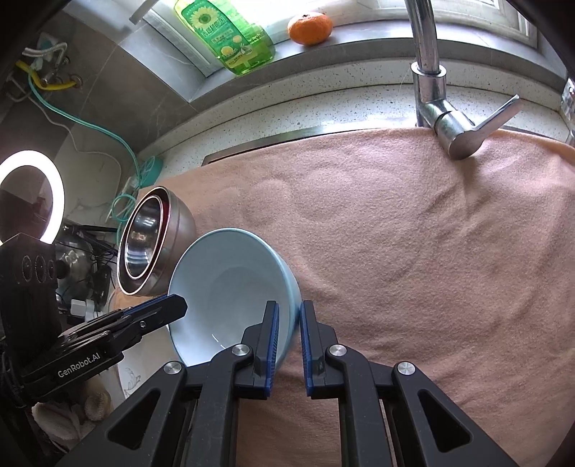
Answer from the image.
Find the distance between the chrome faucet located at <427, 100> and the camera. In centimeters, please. Around 15.3 centimeters.
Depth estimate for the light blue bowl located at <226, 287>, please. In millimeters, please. Around 170 millimeters.
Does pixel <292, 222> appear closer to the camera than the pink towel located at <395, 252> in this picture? No.
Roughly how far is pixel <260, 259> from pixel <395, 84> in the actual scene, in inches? Around 13.9 inches.
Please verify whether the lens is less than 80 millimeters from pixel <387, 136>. No.
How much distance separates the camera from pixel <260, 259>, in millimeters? Around 152 millimeters.
